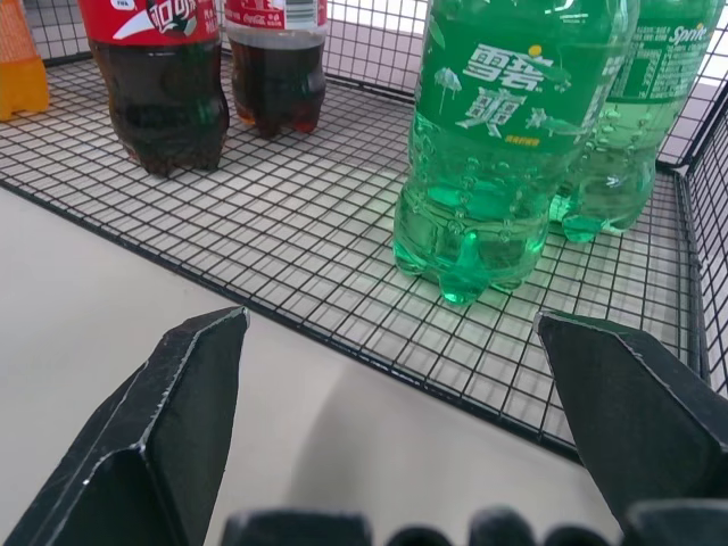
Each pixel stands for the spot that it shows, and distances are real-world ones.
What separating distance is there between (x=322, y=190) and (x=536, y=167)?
5.46 inches

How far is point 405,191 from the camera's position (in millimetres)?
191

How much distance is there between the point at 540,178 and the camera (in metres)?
0.159

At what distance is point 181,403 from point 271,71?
0.271 meters

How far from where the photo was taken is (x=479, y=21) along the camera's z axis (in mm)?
130

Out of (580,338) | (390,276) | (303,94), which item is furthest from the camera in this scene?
(303,94)

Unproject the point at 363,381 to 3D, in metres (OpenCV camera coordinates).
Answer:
(0.002, 0.037, 0.155)

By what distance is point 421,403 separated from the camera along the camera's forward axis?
15.1 cm

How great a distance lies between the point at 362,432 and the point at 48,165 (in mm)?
239

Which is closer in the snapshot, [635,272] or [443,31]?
[443,31]

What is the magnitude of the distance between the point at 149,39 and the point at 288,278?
14.0cm

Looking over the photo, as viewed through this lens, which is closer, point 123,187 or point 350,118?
point 123,187

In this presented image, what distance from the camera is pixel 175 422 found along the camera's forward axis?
63 mm

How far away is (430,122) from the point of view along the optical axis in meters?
0.160

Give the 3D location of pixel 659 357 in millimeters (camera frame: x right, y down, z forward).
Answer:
(48, 13, 71)

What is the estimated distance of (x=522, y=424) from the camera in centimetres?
14.8

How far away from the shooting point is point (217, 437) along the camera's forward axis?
0.078m

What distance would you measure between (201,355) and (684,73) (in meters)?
0.230

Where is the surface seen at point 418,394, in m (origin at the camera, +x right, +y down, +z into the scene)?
(0.021, 0.041, 0.154)

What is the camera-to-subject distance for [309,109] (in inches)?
12.33

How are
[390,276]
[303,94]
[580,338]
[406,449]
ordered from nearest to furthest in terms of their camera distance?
[580,338] → [406,449] → [390,276] → [303,94]

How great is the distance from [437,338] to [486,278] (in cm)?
3.4

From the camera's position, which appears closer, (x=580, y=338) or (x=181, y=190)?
(x=580, y=338)
